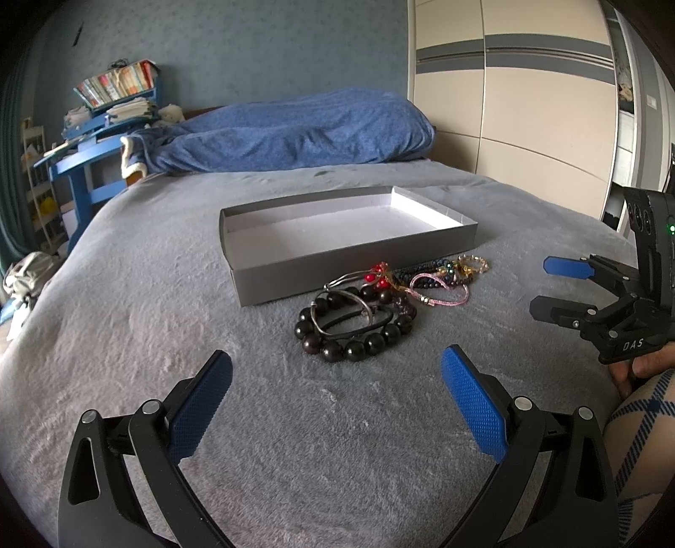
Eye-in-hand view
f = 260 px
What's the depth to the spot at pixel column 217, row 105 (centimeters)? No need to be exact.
132 centimeters

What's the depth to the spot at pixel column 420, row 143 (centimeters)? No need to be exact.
100 centimeters

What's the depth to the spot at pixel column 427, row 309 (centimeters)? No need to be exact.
21 centimeters

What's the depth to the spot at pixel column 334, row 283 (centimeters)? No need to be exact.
23 centimeters

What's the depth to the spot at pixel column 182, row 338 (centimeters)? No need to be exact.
17 centimeters

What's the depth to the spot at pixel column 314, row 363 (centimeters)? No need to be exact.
16 centimeters

